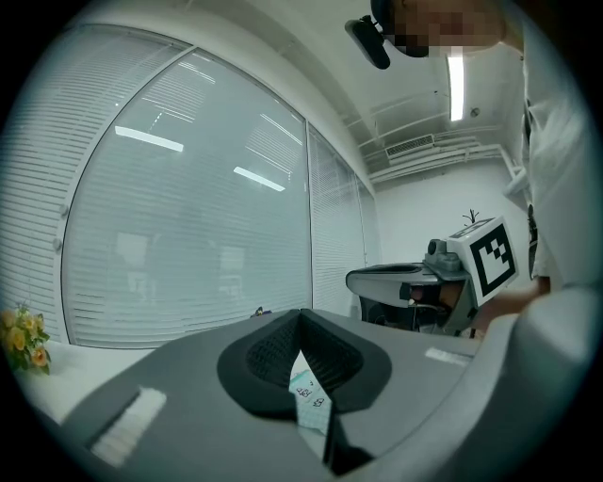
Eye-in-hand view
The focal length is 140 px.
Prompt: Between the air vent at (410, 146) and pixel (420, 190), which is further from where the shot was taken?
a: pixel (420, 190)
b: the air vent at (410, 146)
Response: a: pixel (420, 190)

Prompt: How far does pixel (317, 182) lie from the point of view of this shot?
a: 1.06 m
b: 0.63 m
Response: a: 1.06 m

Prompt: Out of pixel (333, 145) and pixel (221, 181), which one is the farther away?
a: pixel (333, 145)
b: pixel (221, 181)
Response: a: pixel (333, 145)

